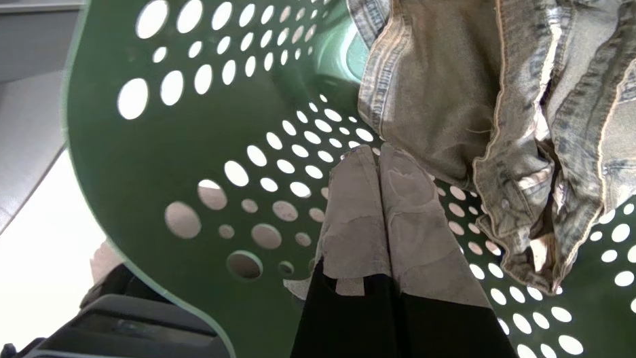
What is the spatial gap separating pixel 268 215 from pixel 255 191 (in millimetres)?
19

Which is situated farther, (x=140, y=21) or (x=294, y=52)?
(x=294, y=52)

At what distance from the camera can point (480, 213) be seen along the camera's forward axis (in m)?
0.399

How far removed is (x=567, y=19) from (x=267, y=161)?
232 mm

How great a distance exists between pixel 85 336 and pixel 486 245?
1.123 ft

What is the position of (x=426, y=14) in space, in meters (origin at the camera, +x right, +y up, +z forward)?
(0.092, 0.139, 0.364)

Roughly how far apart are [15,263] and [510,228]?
2.353ft

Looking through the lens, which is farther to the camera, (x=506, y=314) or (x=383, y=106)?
(x=383, y=106)

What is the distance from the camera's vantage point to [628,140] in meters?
0.332

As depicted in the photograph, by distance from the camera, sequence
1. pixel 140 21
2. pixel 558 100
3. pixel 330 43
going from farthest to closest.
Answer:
pixel 330 43 > pixel 558 100 > pixel 140 21

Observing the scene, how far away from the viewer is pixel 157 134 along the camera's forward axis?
23.4 centimetres

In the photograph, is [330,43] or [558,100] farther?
[330,43]

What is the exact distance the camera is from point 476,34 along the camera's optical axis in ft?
1.147

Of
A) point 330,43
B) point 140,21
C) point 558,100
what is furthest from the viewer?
point 330,43

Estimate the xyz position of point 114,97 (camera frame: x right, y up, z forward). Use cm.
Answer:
(-9.0, 3.6, 19.8)

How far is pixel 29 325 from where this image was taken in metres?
0.746

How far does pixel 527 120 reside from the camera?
0.325 metres

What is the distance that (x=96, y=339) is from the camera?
1.196 feet

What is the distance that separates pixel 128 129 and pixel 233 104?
97 millimetres

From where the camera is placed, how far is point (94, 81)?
18.2 centimetres

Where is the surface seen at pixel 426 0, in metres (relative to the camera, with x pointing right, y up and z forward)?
(0.091, 0.149, 0.359)

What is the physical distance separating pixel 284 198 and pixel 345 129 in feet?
0.487

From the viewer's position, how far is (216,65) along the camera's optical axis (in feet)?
0.877
